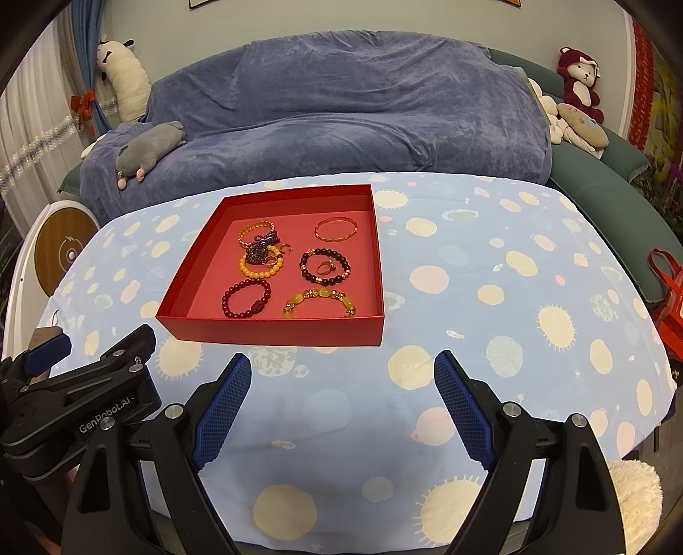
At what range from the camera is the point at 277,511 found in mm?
153

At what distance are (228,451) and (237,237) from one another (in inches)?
12.16

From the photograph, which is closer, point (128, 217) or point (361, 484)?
point (361, 484)

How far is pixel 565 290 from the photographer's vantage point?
0.27 meters

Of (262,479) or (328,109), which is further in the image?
(328,109)

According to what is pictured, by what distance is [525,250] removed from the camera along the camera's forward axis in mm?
332

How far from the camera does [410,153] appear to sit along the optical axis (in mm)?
847

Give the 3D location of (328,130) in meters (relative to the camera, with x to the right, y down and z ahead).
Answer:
(-0.055, -0.583, 0.862)

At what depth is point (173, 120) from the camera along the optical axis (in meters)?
1.09

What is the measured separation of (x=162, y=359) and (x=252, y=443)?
15.4 cm

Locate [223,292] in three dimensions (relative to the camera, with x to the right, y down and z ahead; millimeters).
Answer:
(-152, 7, 315)

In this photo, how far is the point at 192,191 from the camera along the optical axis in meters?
0.87

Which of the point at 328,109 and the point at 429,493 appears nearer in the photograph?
the point at 429,493

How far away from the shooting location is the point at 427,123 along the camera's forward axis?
2.955 feet

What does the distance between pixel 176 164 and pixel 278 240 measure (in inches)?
35.96

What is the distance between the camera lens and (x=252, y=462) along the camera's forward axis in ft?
0.60

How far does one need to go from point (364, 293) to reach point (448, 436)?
176 millimetres
